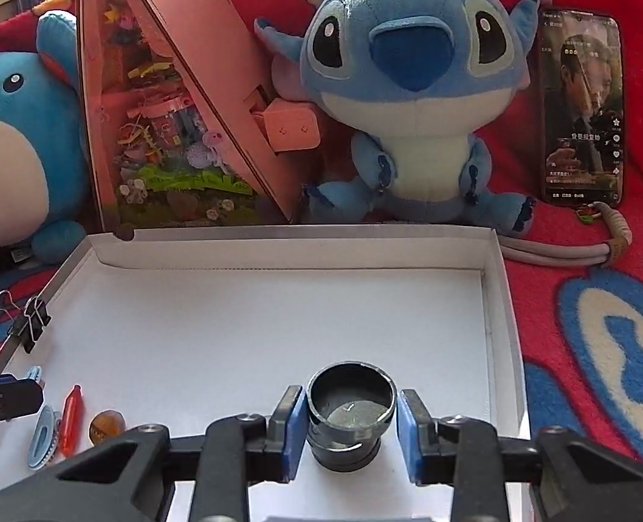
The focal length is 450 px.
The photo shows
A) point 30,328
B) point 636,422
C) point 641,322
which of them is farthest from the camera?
point 30,328

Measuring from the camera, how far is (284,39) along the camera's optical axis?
315mm

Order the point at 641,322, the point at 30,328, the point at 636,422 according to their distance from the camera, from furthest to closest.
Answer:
the point at 30,328 > the point at 641,322 > the point at 636,422

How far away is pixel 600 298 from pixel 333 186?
191 millimetres

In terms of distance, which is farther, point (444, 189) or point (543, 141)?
point (543, 141)

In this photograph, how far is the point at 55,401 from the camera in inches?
9.42

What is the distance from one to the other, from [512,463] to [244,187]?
0.920ft

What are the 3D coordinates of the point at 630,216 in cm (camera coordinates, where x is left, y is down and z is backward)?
(-24.4, -4.0, -29.9)

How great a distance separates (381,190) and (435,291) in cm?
7.7

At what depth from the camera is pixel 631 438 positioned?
0.170 metres

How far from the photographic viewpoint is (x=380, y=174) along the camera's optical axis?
0.290m

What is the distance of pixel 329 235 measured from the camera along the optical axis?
0.283 meters

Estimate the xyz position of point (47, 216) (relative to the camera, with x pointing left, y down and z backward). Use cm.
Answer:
(24.2, -4.2, -34.7)

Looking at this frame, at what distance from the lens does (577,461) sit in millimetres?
71

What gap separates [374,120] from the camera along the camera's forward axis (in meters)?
0.273

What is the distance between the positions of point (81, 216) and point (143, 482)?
37.4 cm

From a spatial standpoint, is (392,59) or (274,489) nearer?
(274,489)

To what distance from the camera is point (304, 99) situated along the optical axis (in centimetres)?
31.4

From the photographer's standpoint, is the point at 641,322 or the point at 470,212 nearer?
the point at 641,322

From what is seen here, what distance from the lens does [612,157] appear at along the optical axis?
30.8 cm

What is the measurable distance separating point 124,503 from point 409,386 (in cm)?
18.0

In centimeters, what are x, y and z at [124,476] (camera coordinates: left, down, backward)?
(3.4, 3.6, -6.6)

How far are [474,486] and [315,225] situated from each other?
22.7cm
